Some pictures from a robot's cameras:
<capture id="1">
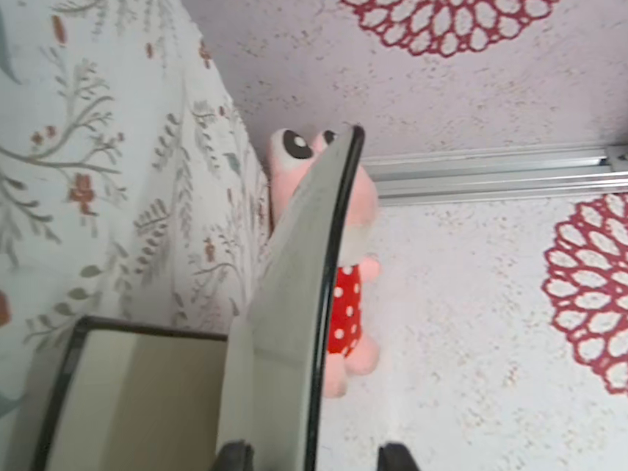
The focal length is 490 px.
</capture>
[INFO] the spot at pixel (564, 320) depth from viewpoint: 464 mm.
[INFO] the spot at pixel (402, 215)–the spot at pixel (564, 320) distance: 178 mm.
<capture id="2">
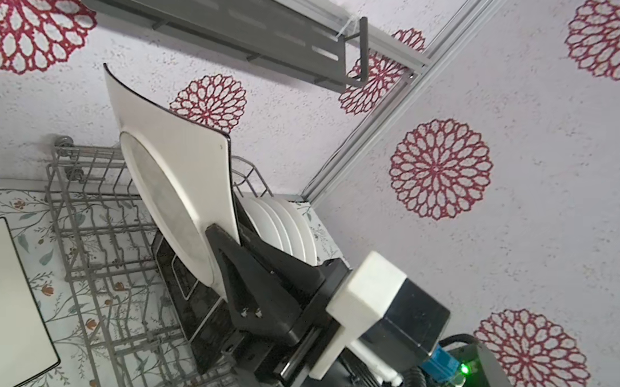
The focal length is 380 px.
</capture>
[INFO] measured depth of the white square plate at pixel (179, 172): 275 mm.
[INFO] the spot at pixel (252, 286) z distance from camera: 253 mm.
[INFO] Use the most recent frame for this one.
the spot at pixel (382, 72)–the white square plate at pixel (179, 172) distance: 741 mm.
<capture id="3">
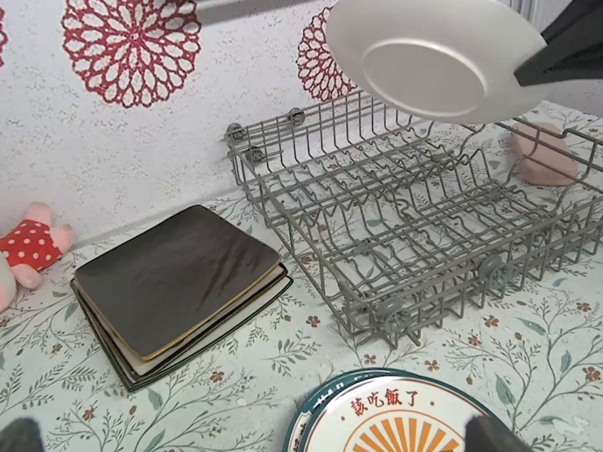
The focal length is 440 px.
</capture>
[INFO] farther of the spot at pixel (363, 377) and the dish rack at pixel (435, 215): The dish rack at pixel (435, 215).
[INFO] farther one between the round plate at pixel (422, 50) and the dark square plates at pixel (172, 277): The dark square plates.
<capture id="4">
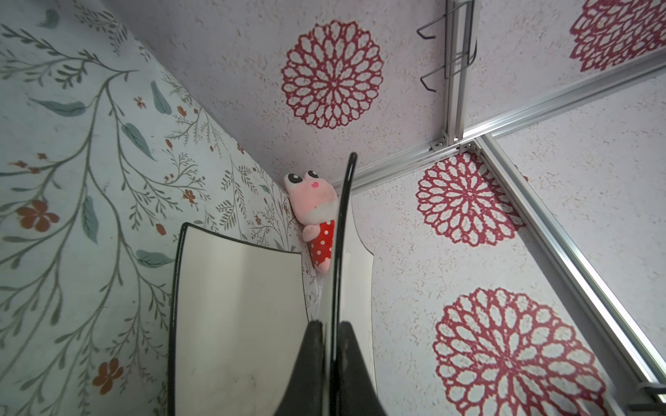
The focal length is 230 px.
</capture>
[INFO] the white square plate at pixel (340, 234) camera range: 94 mm.
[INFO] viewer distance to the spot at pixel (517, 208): 434 mm.
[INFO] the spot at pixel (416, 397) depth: 374 mm.
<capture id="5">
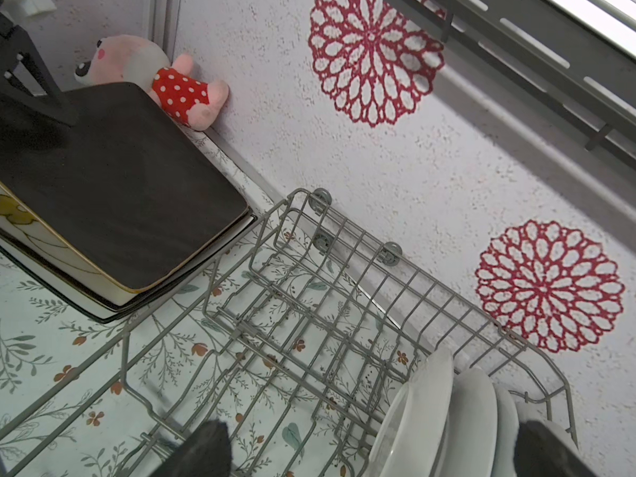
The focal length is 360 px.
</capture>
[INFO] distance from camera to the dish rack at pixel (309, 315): 470 mm.
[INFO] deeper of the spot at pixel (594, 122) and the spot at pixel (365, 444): The spot at pixel (365, 444).
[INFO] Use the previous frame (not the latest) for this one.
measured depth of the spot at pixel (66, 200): 139 mm.
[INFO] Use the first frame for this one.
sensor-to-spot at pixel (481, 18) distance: 358 mm.
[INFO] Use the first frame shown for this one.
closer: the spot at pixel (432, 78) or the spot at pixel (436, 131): The spot at pixel (432, 78).
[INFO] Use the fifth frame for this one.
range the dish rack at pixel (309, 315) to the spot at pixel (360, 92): 293 mm.
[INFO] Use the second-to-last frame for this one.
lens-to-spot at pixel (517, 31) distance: 377 mm.
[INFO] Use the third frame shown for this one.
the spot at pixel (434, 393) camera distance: 432 mm.
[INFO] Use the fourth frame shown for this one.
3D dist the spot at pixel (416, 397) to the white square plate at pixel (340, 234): 420 mm.
